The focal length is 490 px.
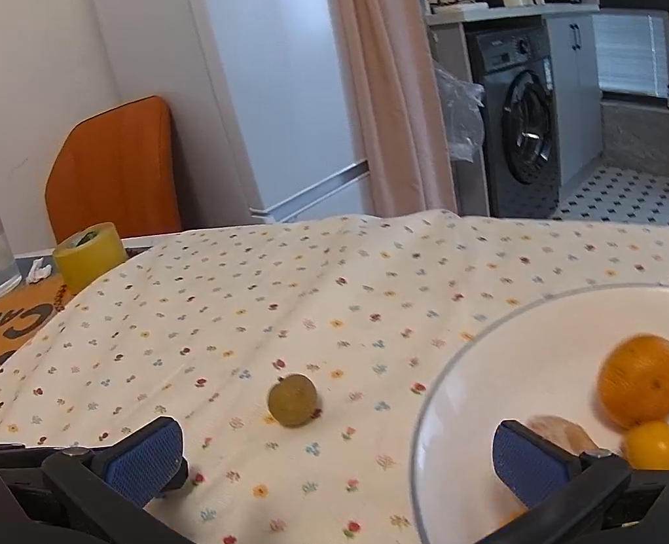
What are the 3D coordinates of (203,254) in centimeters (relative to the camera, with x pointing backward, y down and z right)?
(-47.7, -1.8, -13.1)

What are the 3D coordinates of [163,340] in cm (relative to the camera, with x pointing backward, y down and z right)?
(-34.9, 5.0, -12.8)

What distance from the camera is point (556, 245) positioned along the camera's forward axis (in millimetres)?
348

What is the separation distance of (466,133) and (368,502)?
1.331 metres

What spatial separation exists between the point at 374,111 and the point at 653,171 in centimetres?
187.4

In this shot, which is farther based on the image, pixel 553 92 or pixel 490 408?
pixel 553 92

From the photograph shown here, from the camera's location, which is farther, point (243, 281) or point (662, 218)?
point (662, 218)

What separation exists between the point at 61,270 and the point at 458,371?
0.442 m

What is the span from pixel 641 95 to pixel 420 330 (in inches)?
101.39

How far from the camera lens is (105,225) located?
50.5 cm

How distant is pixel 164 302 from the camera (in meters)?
0.401

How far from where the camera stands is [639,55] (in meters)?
2.002

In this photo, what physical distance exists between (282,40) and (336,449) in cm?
91.5

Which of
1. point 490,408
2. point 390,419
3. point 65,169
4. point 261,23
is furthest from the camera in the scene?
point 65,169

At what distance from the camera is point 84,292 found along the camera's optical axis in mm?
419

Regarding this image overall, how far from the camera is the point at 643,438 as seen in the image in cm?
15.9

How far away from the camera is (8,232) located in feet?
3.523

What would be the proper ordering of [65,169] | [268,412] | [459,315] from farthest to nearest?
[65,169]
[459,315]
[268,412]

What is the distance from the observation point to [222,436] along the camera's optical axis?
0.247m

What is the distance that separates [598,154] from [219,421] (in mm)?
2599

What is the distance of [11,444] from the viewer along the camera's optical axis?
0.259m

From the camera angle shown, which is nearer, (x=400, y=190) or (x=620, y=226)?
(x=620, y=226)

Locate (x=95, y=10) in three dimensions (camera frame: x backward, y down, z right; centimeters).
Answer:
(-109.0, -73.1, -65.3)
